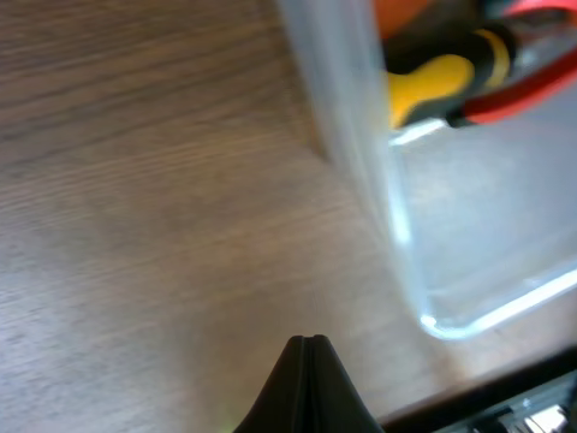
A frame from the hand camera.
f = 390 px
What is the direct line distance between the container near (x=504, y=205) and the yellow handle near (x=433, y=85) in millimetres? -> 122 millimetres.
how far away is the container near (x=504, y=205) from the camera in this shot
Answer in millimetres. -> 240 millimetres.
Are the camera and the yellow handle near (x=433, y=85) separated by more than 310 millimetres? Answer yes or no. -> No.
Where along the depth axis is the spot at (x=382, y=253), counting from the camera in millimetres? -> 233 millimetres.
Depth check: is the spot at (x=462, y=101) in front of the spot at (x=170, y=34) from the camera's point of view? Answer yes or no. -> No.
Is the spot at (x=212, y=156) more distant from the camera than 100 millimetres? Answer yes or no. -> Yes.
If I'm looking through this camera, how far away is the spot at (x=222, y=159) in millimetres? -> 176 millimetres.
